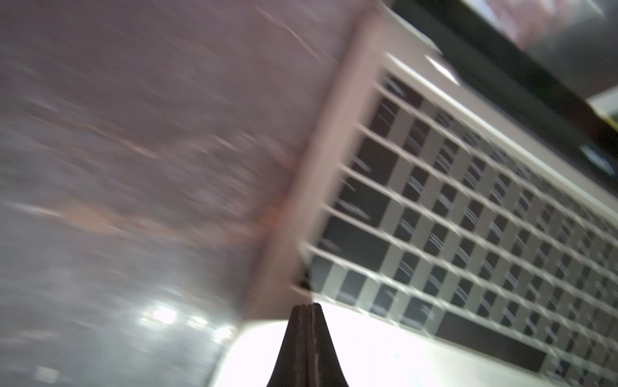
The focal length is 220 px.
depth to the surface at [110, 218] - 9.0 centimetres
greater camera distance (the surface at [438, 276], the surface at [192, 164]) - the surface at [438, 276]
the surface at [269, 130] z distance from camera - 9.8 centimetres
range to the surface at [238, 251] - 10.1 centimetres
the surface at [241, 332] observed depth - 10.5 centimetres
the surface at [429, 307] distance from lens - 11.7 centimetres
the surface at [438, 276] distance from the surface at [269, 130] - 11.2 centimetres
